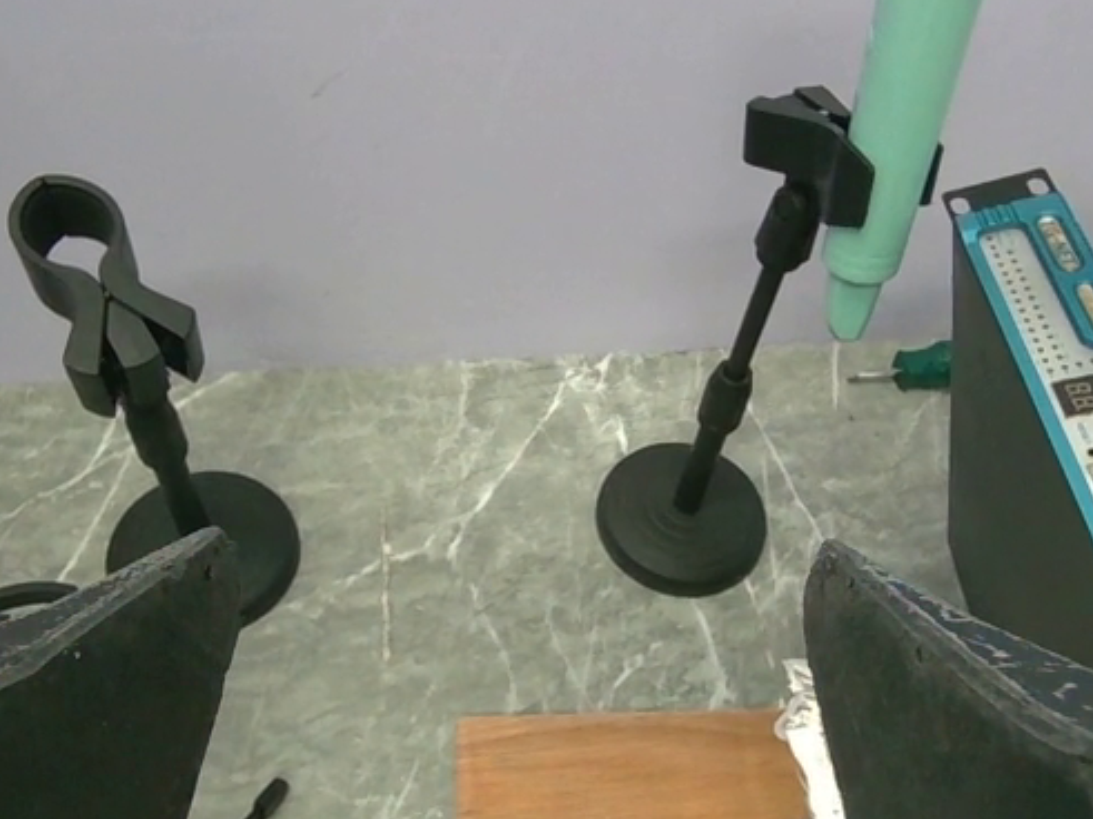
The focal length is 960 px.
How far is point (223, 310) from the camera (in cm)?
62.7
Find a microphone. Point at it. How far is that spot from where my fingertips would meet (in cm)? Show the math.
Where the fingertips would meet: pixel (521, 555), depth ~ 14.9 cm
Microphone: pixel (893, 125), depth ~ 34.2 cm
Ahead = object depth - fingertip depth = 34.2 - 14.9 = 19.3 cm
Right of the fingertips ~ 12.5 cm
Down from the fingertips ~ -13.1 cm
Total distance = sqrt(ahead**2 + right**2 + down**2) = sqrt(19.3**2 + 12.5**2 + (-13.1)**2) = 26.5 cm
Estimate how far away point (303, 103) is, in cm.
52.3
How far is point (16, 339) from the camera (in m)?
0.619
